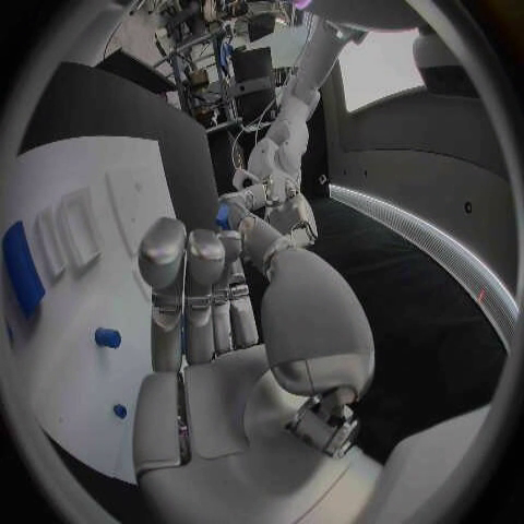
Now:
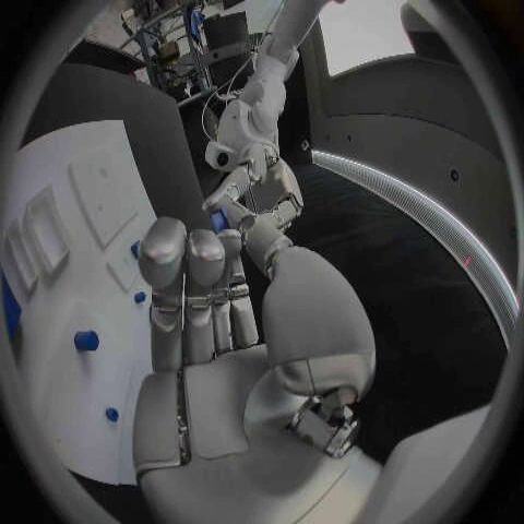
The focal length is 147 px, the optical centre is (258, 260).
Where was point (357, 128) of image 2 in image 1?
[373, 163]
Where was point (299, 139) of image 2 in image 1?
[318, 174]
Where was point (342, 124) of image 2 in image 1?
[358, 159]
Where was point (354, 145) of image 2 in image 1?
[369, 180]
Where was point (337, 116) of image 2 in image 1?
[354, 151]
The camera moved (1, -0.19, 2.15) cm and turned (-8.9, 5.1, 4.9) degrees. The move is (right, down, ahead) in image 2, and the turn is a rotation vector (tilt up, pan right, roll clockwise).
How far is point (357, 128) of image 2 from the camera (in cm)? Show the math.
Match in image 1: (373, 163)
Lens distortion: too large to triangulate
Depth: about 118.3 cm
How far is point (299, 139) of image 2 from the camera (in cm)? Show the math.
Match in image 1: (318, 174)
Lens distortion: too large to triangulate
Depth: about 220.8 cm
